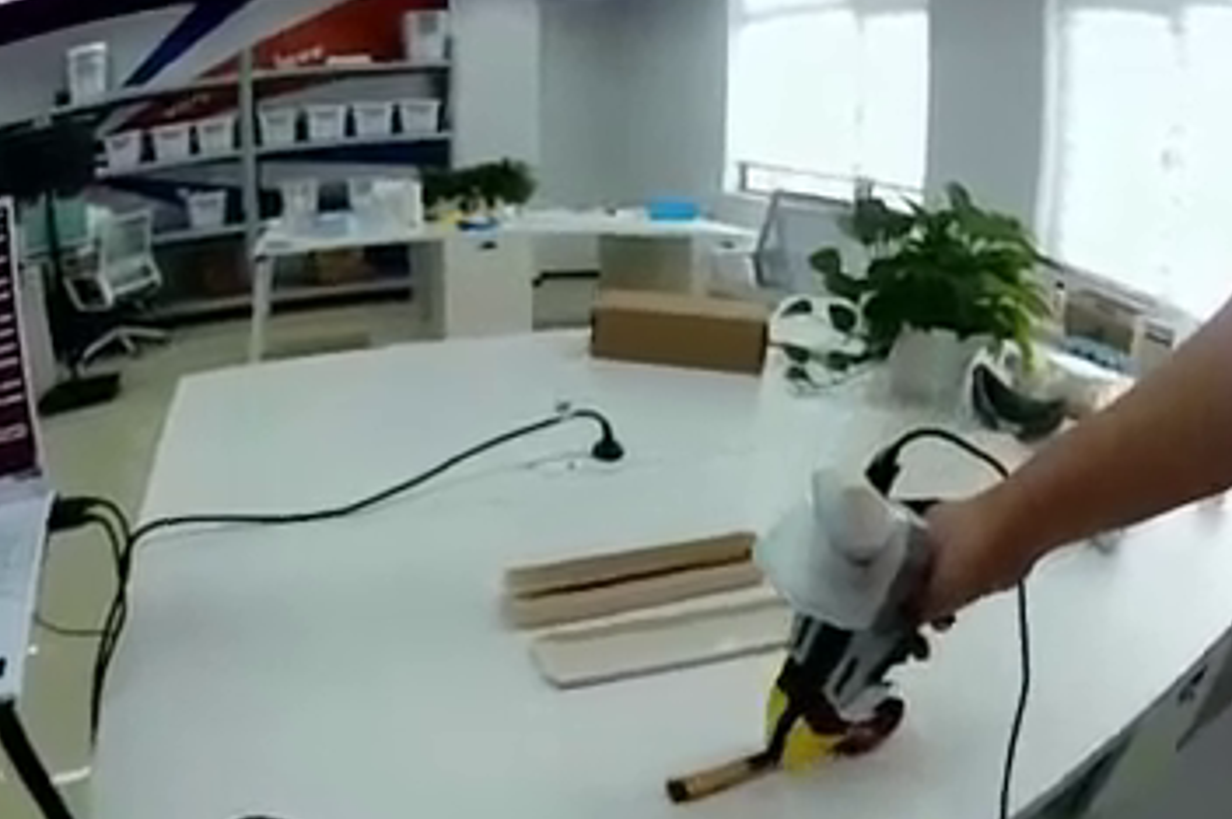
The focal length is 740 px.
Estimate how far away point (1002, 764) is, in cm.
43.2
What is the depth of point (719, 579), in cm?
62.1
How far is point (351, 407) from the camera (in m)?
1.021
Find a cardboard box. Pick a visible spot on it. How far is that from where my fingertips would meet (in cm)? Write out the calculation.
Where the fingertips would meet: pixel (529, 805), depth ≈ 12.4 cm
Cardboard box: pixel (694, 334), depth ≈ 116.8 cm
Forward = object depth - fingertip depth = 116.8 - 12.4 = 104.4 cm
Right of the fingertips ≈ 24.9 cm
Down from the fingertips ≈ -35.4 cm
Total distance = √(forward² + right² + down²) = √(104.4² + 24.9² + (-35.4)²) = 113.0 cm
